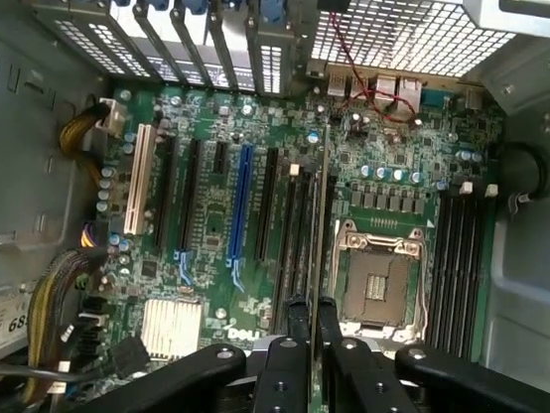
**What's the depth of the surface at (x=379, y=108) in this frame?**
0.315 m

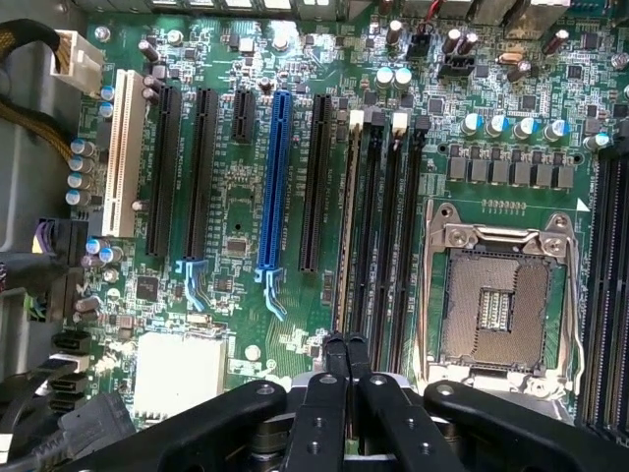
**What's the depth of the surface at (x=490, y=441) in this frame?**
0.090 m

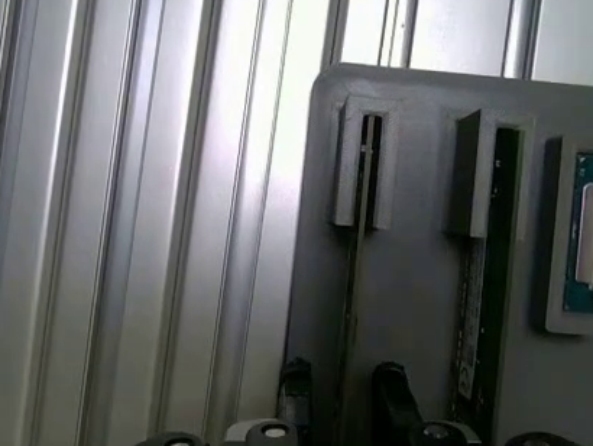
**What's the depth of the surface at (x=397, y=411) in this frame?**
0.128 m

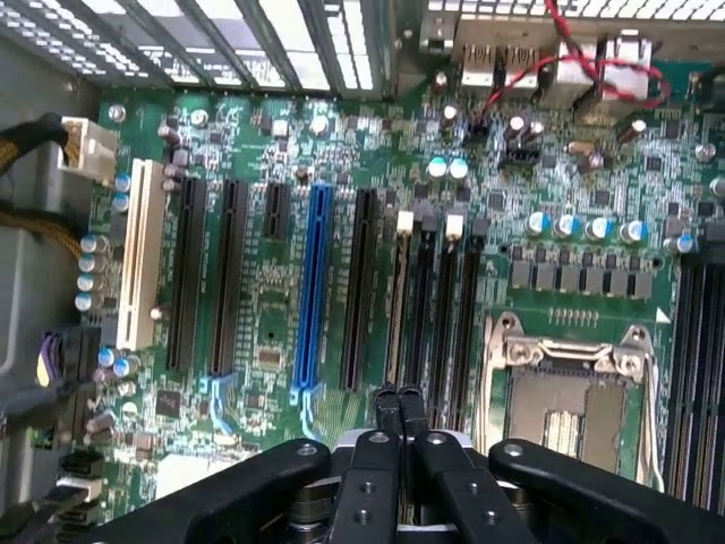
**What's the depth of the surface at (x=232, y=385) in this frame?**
0.209 m

